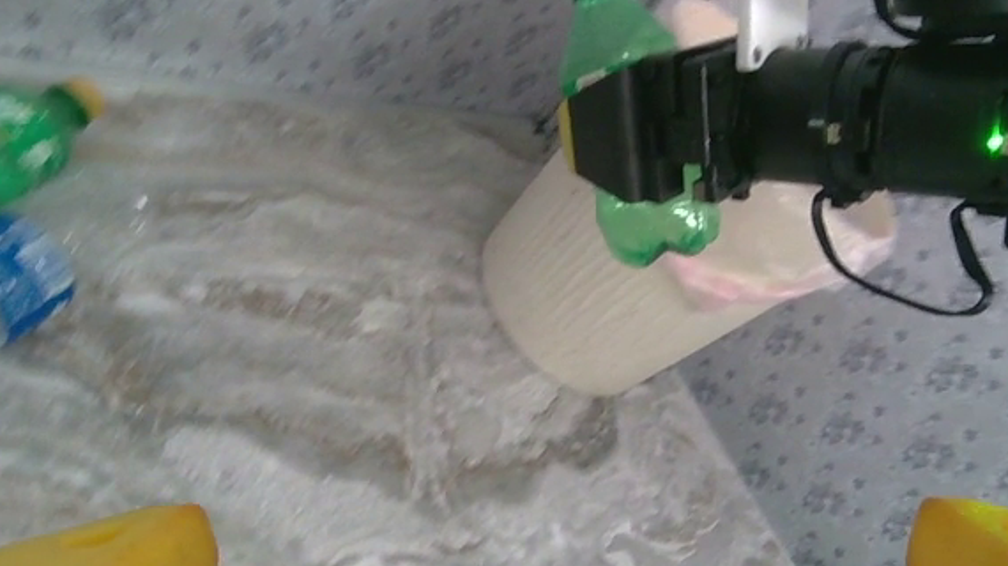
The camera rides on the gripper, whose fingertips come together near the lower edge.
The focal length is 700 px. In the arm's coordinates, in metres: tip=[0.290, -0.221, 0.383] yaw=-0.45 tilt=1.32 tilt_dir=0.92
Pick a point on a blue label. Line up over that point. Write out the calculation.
Blue label: at (22, 271)
Going straight down, the gripper lands: below the picture
Error right in the picture: about -0.129 m
Error up in the picture: about 0.220 m
Picture right, in the arm's axes = (cos(yaw), sin(yaw)) = (cos(-0.45), sin(-0.45)) = (0.900, -0.435)
Picture up, in the arm's axes = (-sin(yaw), cos(yaw)) = (0.435, 0.900)
Move = error right * picture right + error up * picture up = -0.129 * (0.900, -0.435) + 0.220 * (0.435, 0.900) = (-0.020, 0.254) m
Goal = tip + move = (0.290, -0.221) + (-0.020, 0.254) = (0.270, 0.033) m
Distance to move = sqrt((-0.020)^2 + 0.254^2) = 0.255 m
Already lined up (within 0.02 m)? 0.255 >= 0.02, so no
